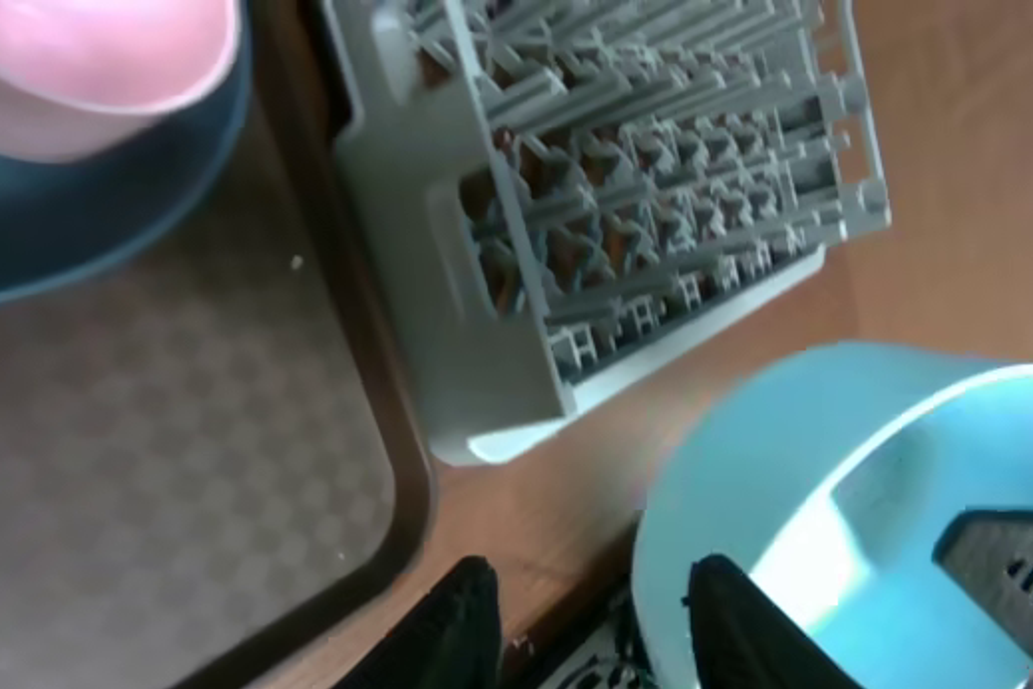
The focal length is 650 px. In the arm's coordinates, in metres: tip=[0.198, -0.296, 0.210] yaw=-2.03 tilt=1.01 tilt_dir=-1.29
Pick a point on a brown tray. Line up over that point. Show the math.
Brown tray: at (148, 459)
Where the gripper would land: (135, 505)
Gap right in the picture ≈ 0.002 m
Gap up in the picture ≈ 0.016 m
Picture right, in the arm's axes = (cos(yaw), sin(yaw)) = (cos(-2.03), sin(-2.03)) = (-0.443, -0.896)
Picture up, in the arm's axes = (-sin(yaw), cos(yaw)) = (0.896, -0.443)
Move = gap right × picture right + gap up × picture up = 0.002 × (-0.443, -0.896) + 0.016 × (0.896, -0.443) = (0.013, -0.009) m
Target = tip + move = (0.198, -0.296) + (0.013, -0.009) = (0.211, -0.305) m
Distance to move = √(0.013² + (-0.009)²) = 0.016 m
Already lined up (within 0.02 m)? 0.016 < 0.02, so yes
